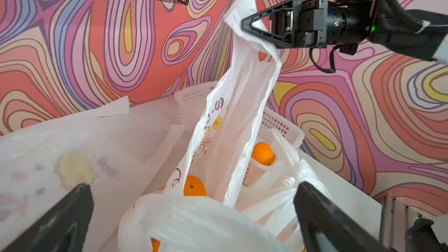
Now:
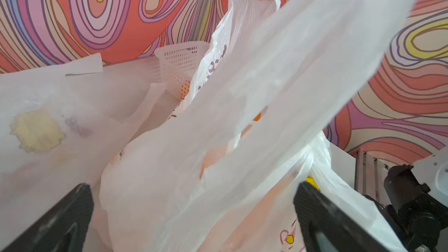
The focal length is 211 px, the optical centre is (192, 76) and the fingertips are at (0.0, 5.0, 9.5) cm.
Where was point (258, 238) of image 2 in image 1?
out of view
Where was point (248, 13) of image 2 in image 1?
[253, 71]
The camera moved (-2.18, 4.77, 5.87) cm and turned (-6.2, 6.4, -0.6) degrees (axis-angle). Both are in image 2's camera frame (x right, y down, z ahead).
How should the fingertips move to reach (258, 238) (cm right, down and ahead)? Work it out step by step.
Match in image 1: out of view, so can't triangulate
Depth ≈ 25.0 cm
Right of the camera ≈ 7.8 cm
Down from the camera ≈ 17.9 cm
Offset = (right, down, depth) − fingertips = (7.8, 17.9, 25.0) − (0.0, 5.0, 9.5) = (7.8, 12.9, 15.5) cm
Between the fingers? no
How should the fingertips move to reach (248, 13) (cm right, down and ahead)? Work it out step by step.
Match in image 1: (253, 71)
Lens distortion: small, but non-square pixels can throw off triangulation
Depth ≈ 29.8 cm
Right of the camera ≈ 7.9 cm
Down from the camera ≈ -8.4 cm
Offset = (right, down, depth) − fingertips = (7.9, -8.4, 29.8) − (0.0, 5.0, 9.5) = (7.9, -13.4, 20.3) cm
Between the fingers? no
